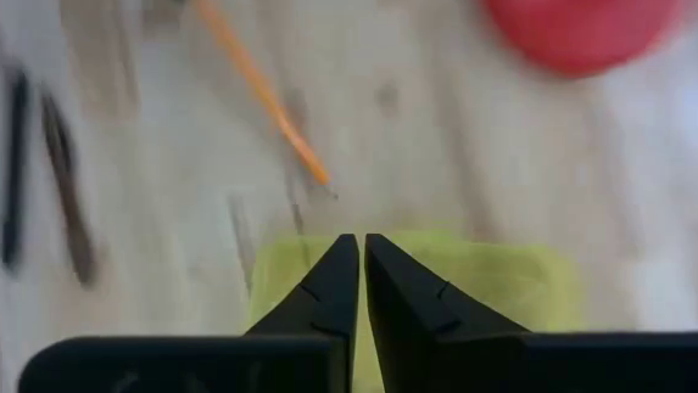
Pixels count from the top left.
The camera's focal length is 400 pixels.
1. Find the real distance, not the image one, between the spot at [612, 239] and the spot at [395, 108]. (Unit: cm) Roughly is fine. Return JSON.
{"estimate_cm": 18}
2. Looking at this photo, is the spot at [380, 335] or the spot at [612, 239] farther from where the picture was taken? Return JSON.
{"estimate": "spot at [612, 239]"}
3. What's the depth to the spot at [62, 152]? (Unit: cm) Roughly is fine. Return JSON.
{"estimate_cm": 27}
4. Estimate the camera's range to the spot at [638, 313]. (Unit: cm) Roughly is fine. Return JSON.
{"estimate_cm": 29}
